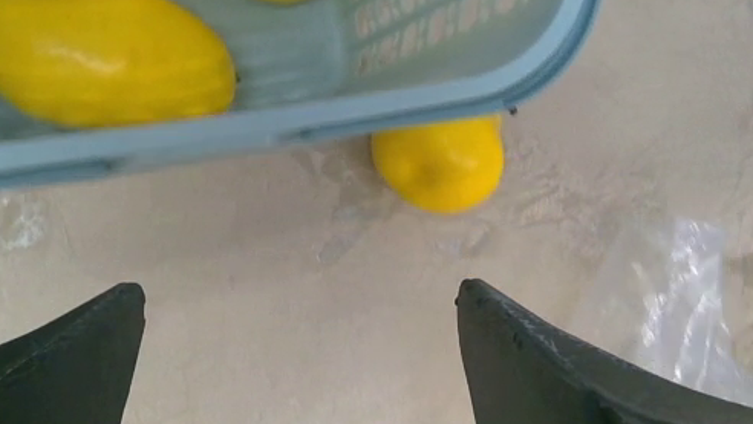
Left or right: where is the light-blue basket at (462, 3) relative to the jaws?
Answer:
right
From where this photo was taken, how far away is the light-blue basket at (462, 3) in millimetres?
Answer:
254
